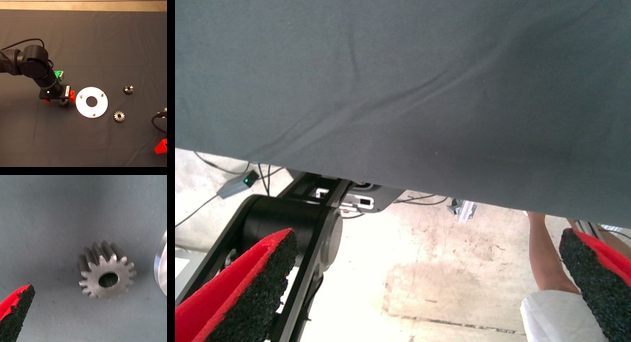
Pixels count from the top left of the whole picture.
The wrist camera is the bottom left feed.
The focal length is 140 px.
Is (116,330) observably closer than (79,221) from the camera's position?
No

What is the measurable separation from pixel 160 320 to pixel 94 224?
0.532ft

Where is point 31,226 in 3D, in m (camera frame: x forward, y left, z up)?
(0.097, 0.037, 0.023)

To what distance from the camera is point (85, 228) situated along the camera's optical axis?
0.336ft

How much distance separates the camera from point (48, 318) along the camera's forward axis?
5.71 inches

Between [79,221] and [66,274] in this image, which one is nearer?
[79,221]

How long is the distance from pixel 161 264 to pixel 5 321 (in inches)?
4.87

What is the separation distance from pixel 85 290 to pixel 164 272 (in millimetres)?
81

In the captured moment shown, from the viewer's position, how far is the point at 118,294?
106 millimetres

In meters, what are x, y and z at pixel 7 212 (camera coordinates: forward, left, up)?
(0.091, 0.050, 0.030)

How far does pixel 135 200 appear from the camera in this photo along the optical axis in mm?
97

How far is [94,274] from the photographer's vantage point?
0.093m

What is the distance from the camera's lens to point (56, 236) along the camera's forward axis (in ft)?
0.337

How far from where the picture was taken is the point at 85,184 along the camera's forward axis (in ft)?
0.289

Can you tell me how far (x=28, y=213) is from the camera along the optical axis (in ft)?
0.303

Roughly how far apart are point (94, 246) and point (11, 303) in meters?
0.068

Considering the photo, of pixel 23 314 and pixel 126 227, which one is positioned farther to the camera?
pixel 126 227
